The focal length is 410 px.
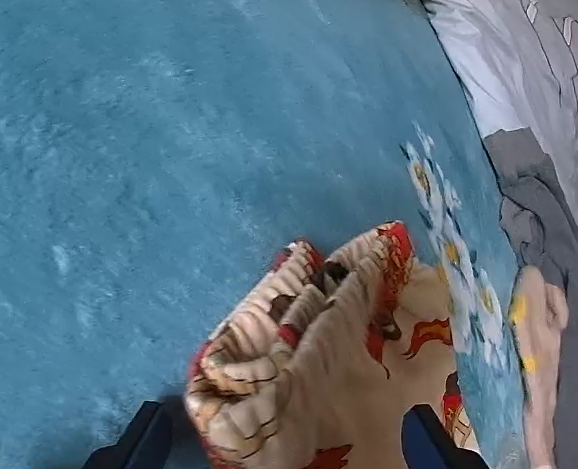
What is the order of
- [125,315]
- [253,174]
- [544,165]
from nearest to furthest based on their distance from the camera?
1. [125,315]
2. [253,174]
3. [544,165]

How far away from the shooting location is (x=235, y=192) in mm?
163

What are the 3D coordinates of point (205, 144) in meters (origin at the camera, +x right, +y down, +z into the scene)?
(-0.033, -0.036, 0.158)

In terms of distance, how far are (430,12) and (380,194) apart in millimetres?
419

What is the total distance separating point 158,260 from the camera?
5.09 inches

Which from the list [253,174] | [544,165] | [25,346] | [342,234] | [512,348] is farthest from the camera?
[544,165]

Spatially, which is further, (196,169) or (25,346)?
(196,169)

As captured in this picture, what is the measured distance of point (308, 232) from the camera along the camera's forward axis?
189 millimetres

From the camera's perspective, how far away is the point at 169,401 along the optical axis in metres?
0.116

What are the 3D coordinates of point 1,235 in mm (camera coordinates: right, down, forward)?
(-79, -3, 94)

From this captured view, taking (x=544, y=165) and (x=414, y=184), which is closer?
(x=414, y=184)

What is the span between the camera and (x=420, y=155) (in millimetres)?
320

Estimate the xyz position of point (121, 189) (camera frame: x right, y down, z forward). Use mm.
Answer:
(-54, -16, 126)

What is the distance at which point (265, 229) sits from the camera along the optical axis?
169mm

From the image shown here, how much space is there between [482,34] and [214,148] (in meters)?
0.502

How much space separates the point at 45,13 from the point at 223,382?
0.479 feet

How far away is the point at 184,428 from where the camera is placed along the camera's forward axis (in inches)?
4.55

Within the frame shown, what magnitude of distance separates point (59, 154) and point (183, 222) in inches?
1.95

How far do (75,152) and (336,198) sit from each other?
134 millimetres

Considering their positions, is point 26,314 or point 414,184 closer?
point 26,314

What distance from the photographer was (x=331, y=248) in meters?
0.198

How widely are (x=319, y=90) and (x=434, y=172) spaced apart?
14.7cm

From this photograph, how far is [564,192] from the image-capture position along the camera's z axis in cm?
68.4
